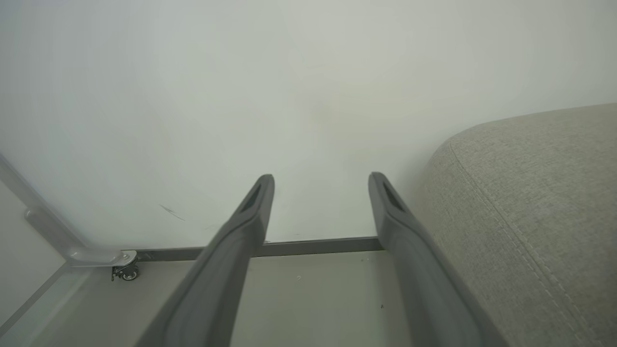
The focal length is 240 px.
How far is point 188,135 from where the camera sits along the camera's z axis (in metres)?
0.426

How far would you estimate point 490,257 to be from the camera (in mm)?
189

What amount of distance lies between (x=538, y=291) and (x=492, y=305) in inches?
1.55

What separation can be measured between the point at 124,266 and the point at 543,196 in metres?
0.808

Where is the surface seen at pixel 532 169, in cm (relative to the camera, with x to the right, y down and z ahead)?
(19.7, -0.1, 20.2)

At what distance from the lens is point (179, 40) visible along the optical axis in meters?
0.336

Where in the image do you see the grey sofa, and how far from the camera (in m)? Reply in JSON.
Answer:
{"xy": [530, 217], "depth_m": 0.175}

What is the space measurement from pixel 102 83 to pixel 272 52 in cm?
29.4

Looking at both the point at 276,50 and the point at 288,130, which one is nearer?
the point at 276,50

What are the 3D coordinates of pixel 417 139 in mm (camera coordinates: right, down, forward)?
(178, -51, 386)

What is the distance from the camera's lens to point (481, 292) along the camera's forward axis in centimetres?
19.1

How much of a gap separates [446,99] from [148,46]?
17.45 inches

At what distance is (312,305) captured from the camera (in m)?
0.482

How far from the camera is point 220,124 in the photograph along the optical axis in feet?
1.338

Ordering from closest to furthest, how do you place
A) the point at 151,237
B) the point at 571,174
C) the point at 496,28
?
the point at 571,174, the point at 496,28, the point at 151,237

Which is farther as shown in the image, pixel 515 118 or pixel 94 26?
pixel 94 26

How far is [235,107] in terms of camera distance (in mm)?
387

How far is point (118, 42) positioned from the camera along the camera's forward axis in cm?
34.5
